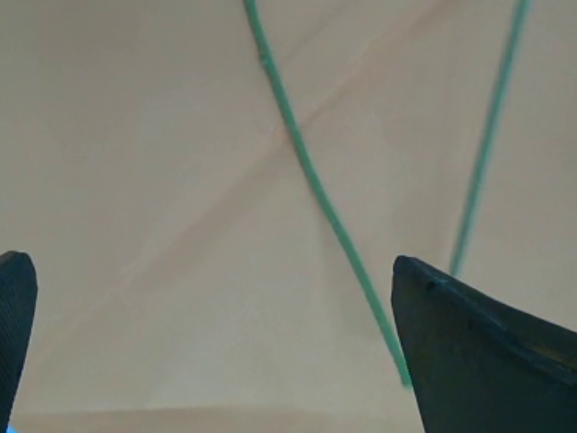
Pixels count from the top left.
How far does the spot at (x=222, y=125) lie from the point of view of this shot (centimeters)?
roughly 31.3 cm

For this image, determine the depth of the spot at (x=415, y=88). (in centimeters)
roughly 36.5 cm

camera to the spot at (x=298, y=2) distance pls
(in centimeters)
roughly 33.1 cm

The spot at (x=44, y=276) — depth (centimeters)?
roughly 27.5 cm

Find the real distance, not the image one, between the spot at (x=222, y=125) and the spot at (x=44, y=276). (in centimeters)
roughly 11.6 cm

In terms of distance from the camera, does the spot at (x=476, y=264) exceed the spot at (x=86, y=61)? (yes/no)
yes

what depth is the spot at (x=116, y=72) at
(in centimeters)
roughly 28.8 cm

Distance between the spot at (x=116, y=72) and the spot at (x=415, y=88) please
(in centimeters)
roughly 17.5 cm

